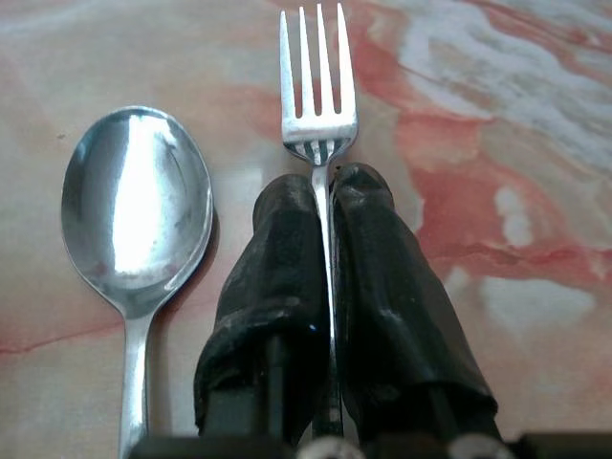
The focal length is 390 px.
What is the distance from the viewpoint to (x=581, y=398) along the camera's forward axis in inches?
3.92

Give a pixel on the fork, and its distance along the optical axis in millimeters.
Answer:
(319,127), 126 millimeters

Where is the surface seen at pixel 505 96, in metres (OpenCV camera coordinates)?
(0.082, -0.054, 0.160)

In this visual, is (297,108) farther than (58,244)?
Yes

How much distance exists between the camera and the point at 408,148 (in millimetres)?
138

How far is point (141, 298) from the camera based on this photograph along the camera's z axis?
9.9 centimetres

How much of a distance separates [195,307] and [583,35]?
222 mm

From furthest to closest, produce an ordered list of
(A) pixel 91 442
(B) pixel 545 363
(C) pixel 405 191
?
(C) pixel 405 191, (B) pixel 545 363, (A) pixel 91 442

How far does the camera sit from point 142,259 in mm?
102

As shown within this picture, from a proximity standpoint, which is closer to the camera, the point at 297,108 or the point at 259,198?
the point at 259,198

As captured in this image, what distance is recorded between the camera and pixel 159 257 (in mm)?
102

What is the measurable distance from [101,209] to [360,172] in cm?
7.2

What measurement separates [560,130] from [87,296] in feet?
0.569

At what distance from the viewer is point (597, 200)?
0.440ft

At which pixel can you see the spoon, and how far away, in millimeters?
(137, 215), 105 millimeters

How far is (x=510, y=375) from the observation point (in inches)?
3.99

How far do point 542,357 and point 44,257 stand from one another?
0.138 m

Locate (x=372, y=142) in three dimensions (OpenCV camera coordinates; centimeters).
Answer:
(2.3, -2.9, 13.7)

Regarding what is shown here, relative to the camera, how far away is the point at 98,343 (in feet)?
0.308
